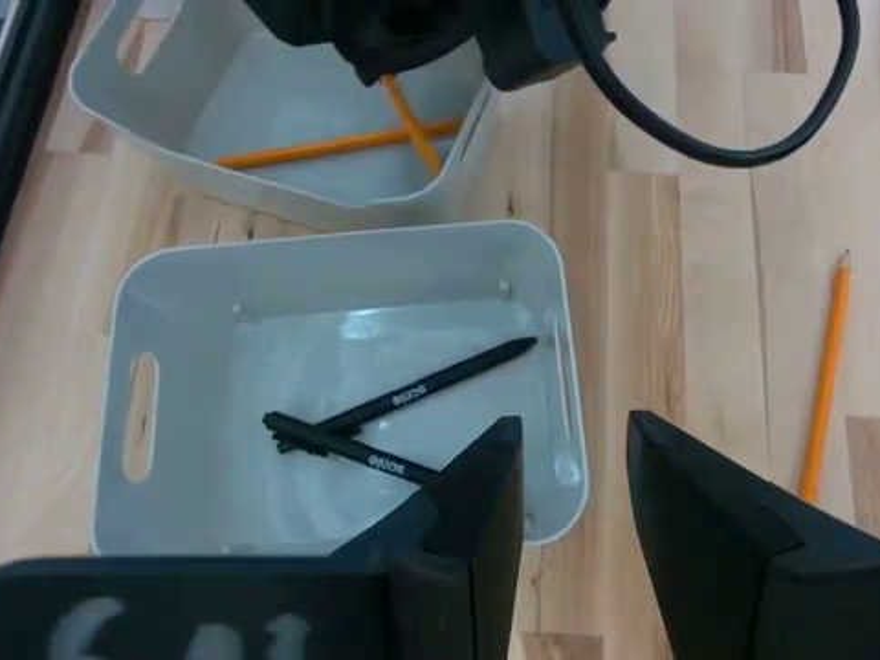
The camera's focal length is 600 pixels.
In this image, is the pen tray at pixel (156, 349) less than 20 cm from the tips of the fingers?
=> no
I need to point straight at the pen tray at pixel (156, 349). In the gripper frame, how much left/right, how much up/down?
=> 17.8 cm left, 4.4 cm down
